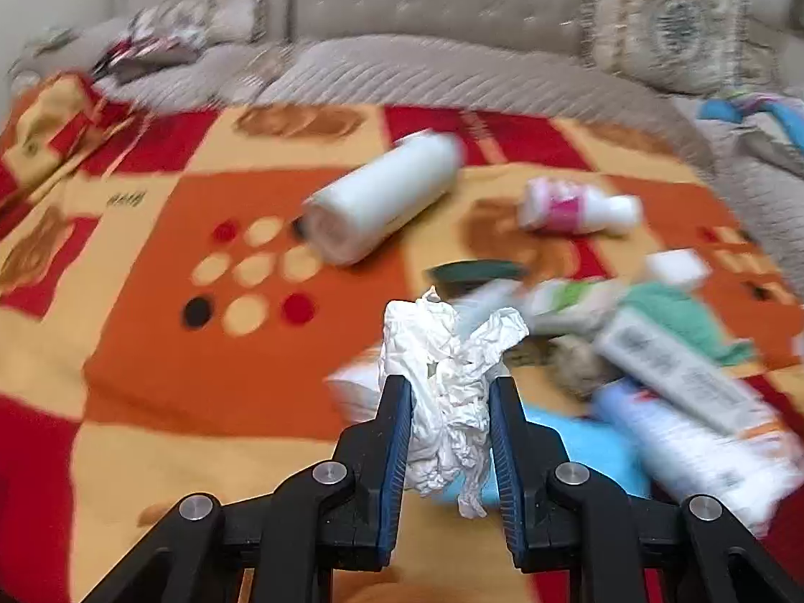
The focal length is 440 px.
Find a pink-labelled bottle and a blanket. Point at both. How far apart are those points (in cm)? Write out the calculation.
Pink-labelled bottle: at (560, 206), depth ~ 39.2 cm
Blanket: at (165, 332), depth ~ 28.4 cm
Difference in the image plane ~ 33.4 cm
Depth difference = 39.2 - 28.4 = 10.8 cm
Total distance = sqrt(difference in the image plane**2 + depth difference**2) = sqrt(33.4**2 + 10.8**2) = 35.1 cm
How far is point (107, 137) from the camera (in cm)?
49.9
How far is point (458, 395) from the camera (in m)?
0.124
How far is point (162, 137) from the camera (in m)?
0.518
